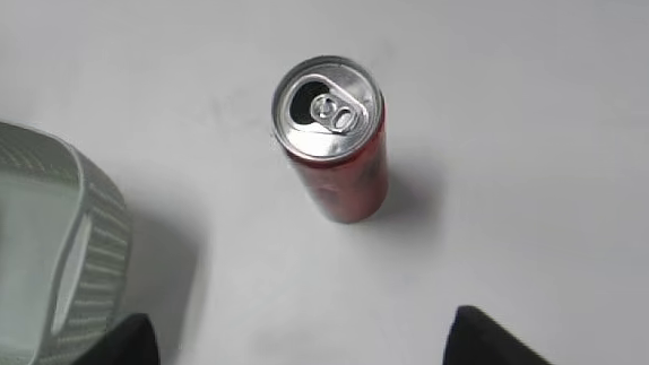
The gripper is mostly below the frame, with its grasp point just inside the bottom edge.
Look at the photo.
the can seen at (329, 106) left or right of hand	right
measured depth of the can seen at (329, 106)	26.8 cm
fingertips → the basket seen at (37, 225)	37.9 cm
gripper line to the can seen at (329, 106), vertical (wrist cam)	up 2.0 cm
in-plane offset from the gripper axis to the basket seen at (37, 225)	left 20.1 cm, down 9.8 cm
